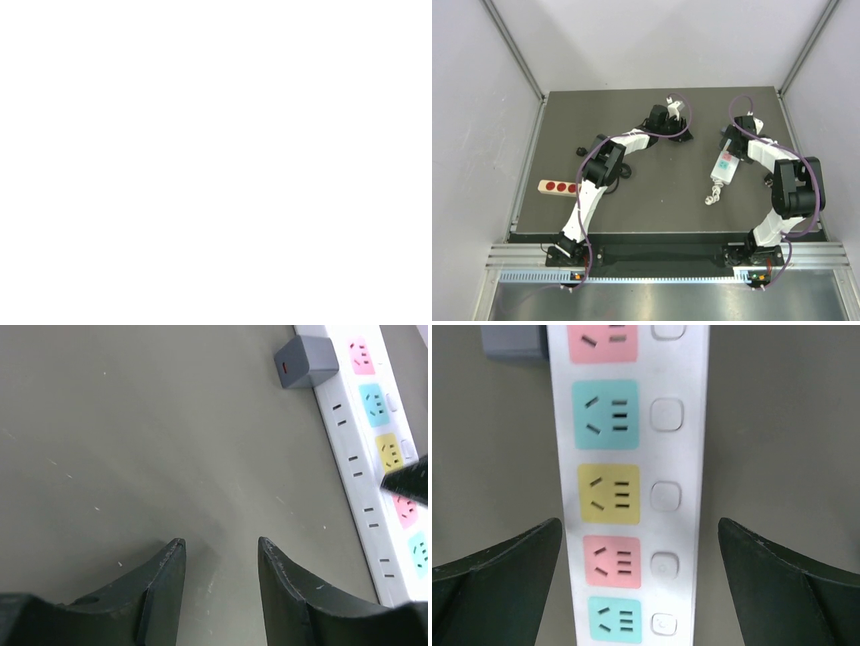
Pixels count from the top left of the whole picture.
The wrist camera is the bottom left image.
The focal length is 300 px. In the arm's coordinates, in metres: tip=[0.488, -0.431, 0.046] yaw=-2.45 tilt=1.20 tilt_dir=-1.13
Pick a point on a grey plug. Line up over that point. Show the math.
Grey plug: pixel (304, 360)
Spot straight below the gripper: (204, 548)
Offset right in the image ≈ 0.060 m
Offset up in the image ≈ 0.128 m
Image right, in the arm's axes = (cos(yaw), sin(yaw)) = (cos(-2.45), sin(-2.45)) = (-0.770, -0.638)
Image up, in the arm's axes = (-sin(yaw), cos(yaw)) = (0.638, -0.770)
Move = offset right × image right + offset up × image up = 0.060 × (-0.770, -0.638) + 0.128 × (0.638, -0.770) = (0.035, -0.137) m
New position = tip + move = (0.488, -0.431) + (0.035, -0.137) = (0.523, -0.568) m
Distance to move = √(0.035² + (-0.137)²) = 0.141 m
Lined up before moving (within 0.02 m)? 0.141 ≥ 0.02, so no
